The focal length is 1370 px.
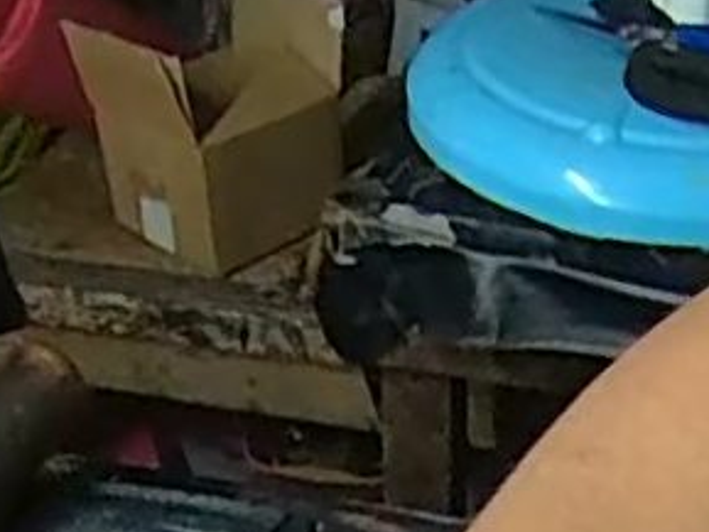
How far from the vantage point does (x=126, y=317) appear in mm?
1026

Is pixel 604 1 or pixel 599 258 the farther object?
pixel 604 1

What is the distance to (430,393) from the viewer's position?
0.765 metres

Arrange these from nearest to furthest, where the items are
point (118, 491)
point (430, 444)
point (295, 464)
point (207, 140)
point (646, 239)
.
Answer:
point (118, 491) → point (646, 239) → point (430, 444) → point (207, 140) → point (295, 464)

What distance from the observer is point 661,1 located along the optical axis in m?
0.777

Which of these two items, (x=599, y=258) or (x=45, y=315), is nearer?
(x=599, y=258)

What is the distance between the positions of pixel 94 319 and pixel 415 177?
1.213 ft

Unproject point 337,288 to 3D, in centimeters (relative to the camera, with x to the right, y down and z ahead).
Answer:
(-0.9, 1.2, 73.4)

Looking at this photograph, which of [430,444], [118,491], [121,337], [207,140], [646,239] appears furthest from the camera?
[121,337]

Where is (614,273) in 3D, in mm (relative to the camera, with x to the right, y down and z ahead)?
(130, 4, 678)

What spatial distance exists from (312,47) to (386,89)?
31.5 centimetres

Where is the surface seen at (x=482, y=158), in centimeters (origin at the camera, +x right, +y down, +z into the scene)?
(6.6, -5.6, 71.3)

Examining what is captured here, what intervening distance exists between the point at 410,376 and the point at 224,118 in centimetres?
27.3

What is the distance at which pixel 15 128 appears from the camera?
1.100 metres

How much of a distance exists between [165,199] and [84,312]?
0.108 m

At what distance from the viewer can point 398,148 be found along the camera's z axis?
2.563 feet

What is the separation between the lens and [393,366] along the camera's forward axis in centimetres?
75.7

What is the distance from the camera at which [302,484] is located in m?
1.103

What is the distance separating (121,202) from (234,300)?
0.399 feet

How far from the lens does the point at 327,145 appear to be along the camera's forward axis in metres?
1.012

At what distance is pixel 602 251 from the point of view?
683 millimetres

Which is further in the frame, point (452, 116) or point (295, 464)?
point (295, 464)

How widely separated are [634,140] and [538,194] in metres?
0.055
